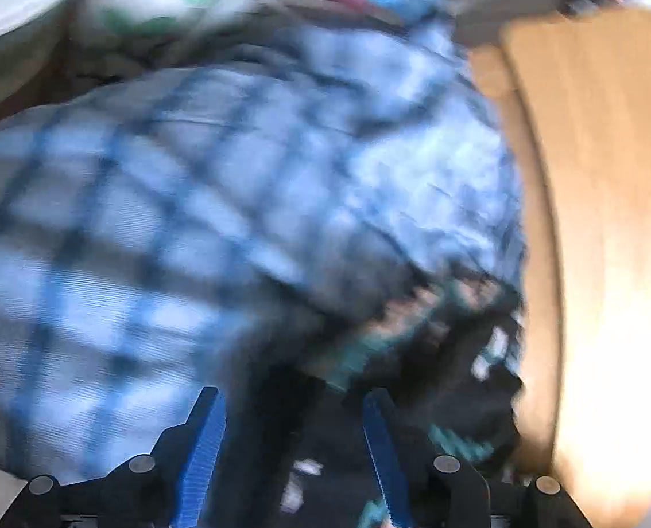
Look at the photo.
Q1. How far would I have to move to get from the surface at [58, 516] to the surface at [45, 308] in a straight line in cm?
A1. about 10.8 centimetres

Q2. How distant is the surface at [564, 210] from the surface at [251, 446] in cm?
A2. about 64.2 centimetres

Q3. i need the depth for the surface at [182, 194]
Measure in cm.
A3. about 17.5 centimetres

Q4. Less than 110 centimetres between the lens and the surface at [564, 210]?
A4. yes

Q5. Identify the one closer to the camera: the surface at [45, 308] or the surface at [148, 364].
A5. the surface at [45, 308]

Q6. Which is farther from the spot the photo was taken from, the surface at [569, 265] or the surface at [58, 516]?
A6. the surface at [569, 265]

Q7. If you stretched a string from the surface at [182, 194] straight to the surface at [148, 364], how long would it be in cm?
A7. about 9.1 centimetres

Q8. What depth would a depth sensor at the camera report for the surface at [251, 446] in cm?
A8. about 20.1 centimetres

